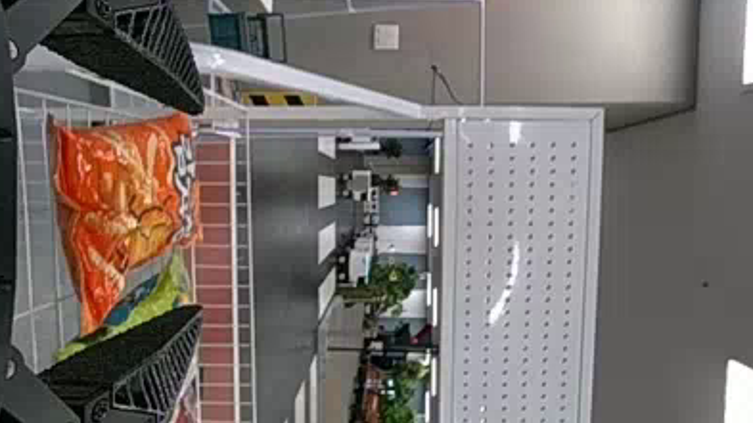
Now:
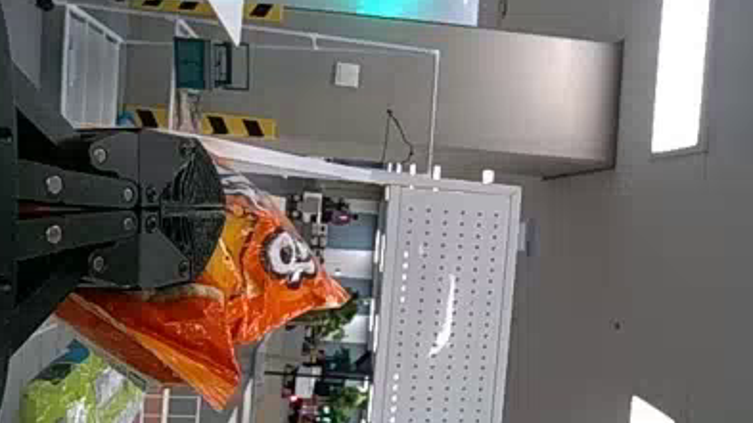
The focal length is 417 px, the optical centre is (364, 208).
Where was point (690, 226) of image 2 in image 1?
out of view
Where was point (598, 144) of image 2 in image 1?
[676, 83]
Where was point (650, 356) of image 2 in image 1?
[750, 316]
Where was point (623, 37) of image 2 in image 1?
out of view
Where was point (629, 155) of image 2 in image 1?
[712, 93]
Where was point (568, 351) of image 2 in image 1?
[646, 314]
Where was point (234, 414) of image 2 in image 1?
[302, 390]
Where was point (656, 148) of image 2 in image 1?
[748, 79]
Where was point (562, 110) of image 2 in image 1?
[628, 49]
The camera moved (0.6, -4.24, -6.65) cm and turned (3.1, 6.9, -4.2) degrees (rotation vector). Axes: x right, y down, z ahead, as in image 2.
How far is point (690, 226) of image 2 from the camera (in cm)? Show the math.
Match in image 1: out of view, so can't triangulate
Depth by eye ≈ 176.3 cm
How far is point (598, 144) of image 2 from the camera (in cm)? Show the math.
Match in image 1: (676, 83)
Lens distortion: small
Corrected for the turn = (676, 83) rotated by (-3.1, -6.9, 4.2) degrees = (607, 135)
Disparity in x = 607 - 598 = 9 px, too small to triangulate
Depth by eye ≈ 227.9 cm
